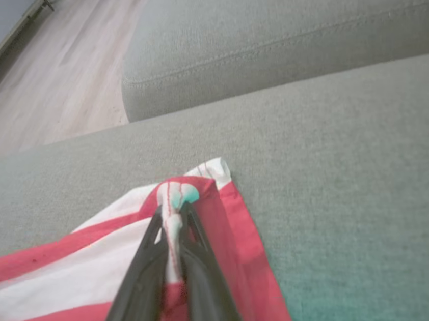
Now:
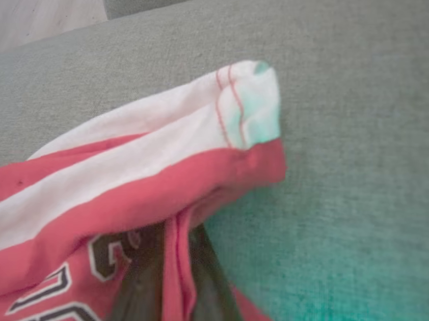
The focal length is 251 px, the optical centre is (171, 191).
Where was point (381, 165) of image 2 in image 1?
[316, 229]
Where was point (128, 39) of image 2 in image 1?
[143, 142]
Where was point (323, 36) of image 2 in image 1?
[275, 140]
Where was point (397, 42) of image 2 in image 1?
[324, 142]
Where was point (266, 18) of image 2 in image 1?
[238, 128]
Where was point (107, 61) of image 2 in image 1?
[129, 158]
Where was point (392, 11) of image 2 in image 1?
[320, 120]
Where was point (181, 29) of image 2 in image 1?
[180, 135]
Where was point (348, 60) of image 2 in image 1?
[292, 157]
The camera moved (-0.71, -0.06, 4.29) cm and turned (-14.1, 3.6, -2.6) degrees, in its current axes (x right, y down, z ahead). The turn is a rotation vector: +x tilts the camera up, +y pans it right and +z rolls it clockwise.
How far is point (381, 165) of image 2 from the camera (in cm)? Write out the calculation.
Match in image 1: (316, 229)
Lens distortion: small
Without the rotation = (316, 229) rotated by (14.1, -3.6, 2.6) degrees = (294, 173)
Parallax in x = 294 - 381 = -87 px
Pixels from centre = 294 - 171 = 123 px
Depth = (focal length * move right - pixels from centre * move ahead) / parallax = (251 * (-0.71) - 123 * 4.29) / (-87) = (-178.21 - 527.67) / (-87) = -705.88 / (-87) = 8.1 cm
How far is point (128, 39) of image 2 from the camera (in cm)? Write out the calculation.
Match in image 1: (143, 142)
Lens distortion: small
Without the rotation = (143, 142) rotated by (14.1, -3.6, 2.6) degrees = (128, 71)
Parallax in y = 71 - 39 = 32 px
Pixels from centre = 71 - 191 = -120 px
Depth = (focal length * move down - pixels from centre * move ahead) / parallax = (251 * (-0.06) - (-120) * 4.29) / 32 = (-15.06 - (-514.8)) / 32 = 499.74 / 32 = 15.6 cm
